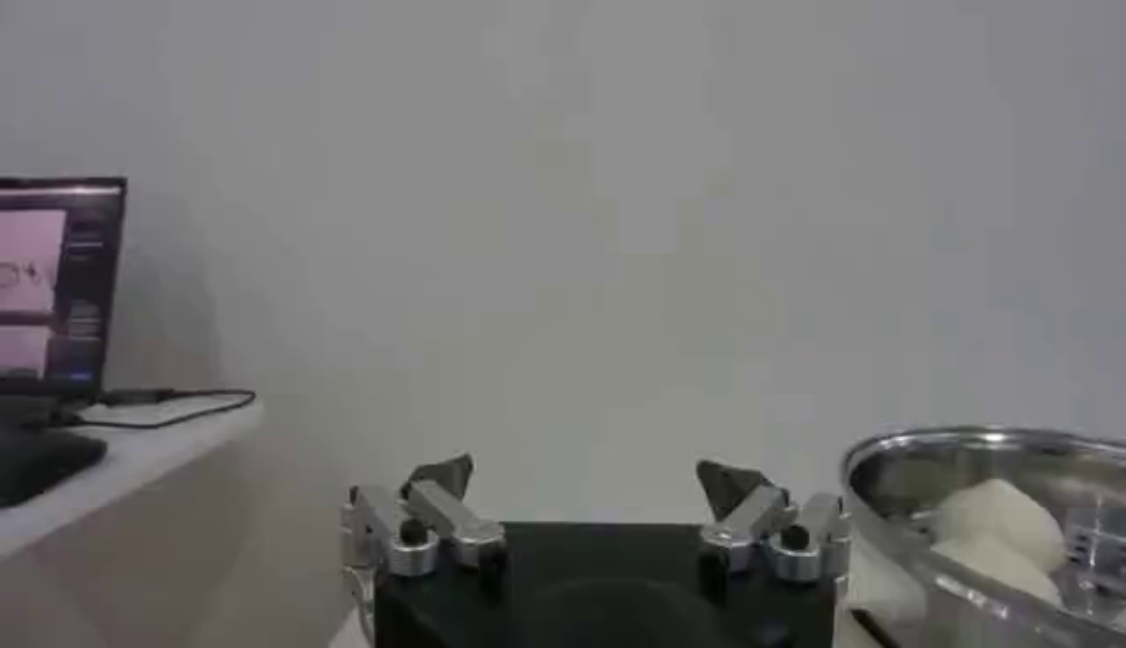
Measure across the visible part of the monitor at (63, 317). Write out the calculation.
Real size ≈ 24.9 cm
Edge pixels: (63, 180), (63, 397)
Size in the image = 397 - 180 = 217 px
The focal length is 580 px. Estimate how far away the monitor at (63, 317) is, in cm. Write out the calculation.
Distance = focal length · real size / size in the image = 580 · 24.9 / 217 = 66.6 cm
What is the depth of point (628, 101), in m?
0.65
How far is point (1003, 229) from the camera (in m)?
0.61
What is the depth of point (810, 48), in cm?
60.8
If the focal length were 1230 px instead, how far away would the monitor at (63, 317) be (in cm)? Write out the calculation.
Distance = focal length · real size / size in the image = 1230 · 24.9 / 217 = 141.1 cm
